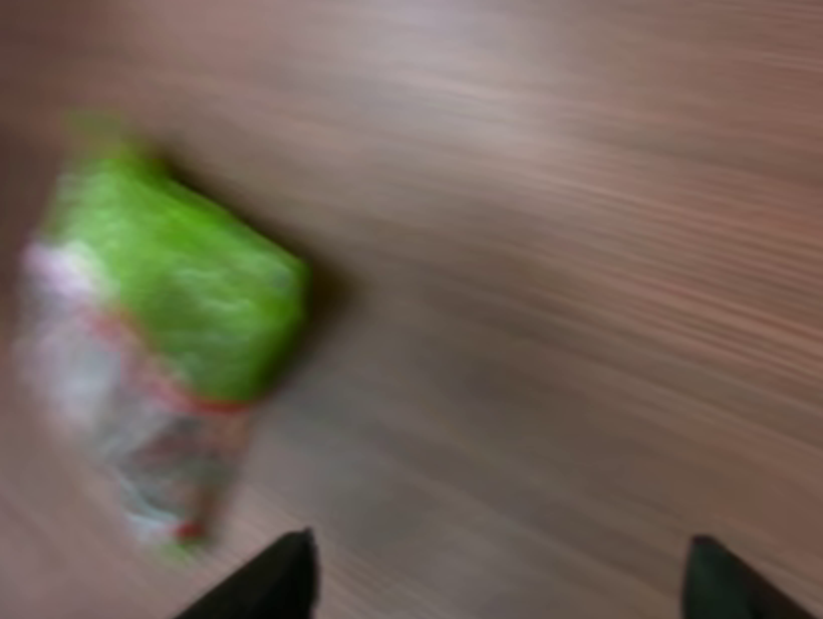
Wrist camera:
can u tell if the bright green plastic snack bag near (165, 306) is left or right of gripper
left
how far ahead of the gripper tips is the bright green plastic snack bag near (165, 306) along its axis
175 millimeters
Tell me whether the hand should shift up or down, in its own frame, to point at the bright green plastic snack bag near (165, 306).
down
